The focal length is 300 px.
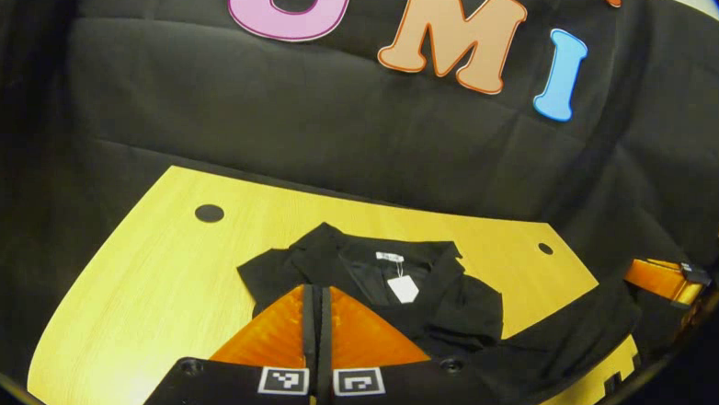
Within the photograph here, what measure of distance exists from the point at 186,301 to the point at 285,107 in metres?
0.46

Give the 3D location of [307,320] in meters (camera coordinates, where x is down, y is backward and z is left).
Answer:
(0.055, -0.108, 0.019)

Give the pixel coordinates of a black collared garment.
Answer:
(445, 307)

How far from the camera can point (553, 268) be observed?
61.0 cm

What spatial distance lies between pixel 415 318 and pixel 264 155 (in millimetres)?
494

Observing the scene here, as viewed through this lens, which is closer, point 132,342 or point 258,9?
point 132,342

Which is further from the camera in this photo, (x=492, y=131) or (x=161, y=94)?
(x=492, y=131)

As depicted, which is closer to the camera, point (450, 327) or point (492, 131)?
point (450, 327)

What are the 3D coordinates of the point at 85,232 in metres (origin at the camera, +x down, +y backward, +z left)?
(0.160, -0.619, 0.850)

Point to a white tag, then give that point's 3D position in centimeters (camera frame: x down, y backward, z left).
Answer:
(402, 289), at (15.8, -44.3, -7.0)

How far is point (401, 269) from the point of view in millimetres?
484

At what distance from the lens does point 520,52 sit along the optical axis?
1.752 ft

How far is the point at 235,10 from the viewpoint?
16.48 inches

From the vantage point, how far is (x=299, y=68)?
50.9cm

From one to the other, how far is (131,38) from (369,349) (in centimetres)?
74.0

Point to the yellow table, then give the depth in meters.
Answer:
[165,284], 0.314 meters

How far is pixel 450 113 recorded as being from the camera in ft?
2.04

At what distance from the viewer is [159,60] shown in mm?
439

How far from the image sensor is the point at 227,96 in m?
0.52

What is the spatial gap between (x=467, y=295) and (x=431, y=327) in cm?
10.8
